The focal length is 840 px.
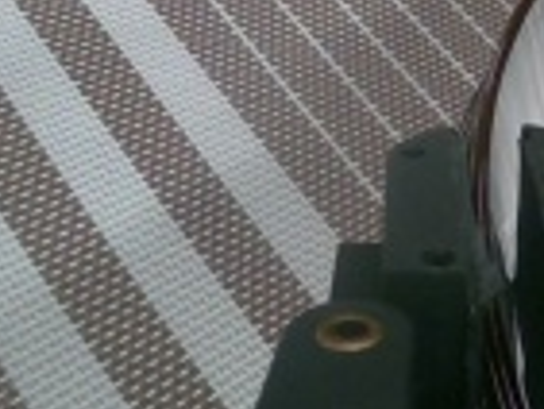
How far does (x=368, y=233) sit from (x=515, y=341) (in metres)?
0.073

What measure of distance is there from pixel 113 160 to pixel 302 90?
0.132 feet

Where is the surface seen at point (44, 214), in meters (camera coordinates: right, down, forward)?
(-0.037, 0.001, 0.146)

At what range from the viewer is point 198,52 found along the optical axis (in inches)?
6.71

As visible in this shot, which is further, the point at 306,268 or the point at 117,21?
the point at 117,21

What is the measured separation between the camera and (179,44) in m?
0.170

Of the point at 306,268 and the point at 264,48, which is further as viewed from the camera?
the point at 264,48

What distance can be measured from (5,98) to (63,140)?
1.3 centimetres

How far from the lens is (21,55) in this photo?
0.162 meters

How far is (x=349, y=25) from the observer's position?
182mm

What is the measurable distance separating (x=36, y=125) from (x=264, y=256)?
0.152 feet

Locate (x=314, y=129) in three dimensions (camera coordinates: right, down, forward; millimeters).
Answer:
(9, -15, 165)

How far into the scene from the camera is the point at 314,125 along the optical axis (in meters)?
0.166

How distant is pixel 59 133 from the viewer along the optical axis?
0.155m

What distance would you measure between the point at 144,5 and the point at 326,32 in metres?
0.038

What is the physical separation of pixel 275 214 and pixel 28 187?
4.2 centimetres

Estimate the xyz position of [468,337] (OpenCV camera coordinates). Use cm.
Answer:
(1.8, 1.2, 7.6)

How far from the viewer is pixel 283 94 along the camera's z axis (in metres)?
0.168

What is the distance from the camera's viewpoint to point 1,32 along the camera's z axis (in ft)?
0.539

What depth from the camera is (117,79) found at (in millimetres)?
163
